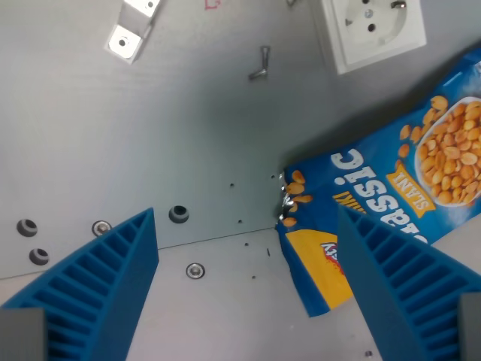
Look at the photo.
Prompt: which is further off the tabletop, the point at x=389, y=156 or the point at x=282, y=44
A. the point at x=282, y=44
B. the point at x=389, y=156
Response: B

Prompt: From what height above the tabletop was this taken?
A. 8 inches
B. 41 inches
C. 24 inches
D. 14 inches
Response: D

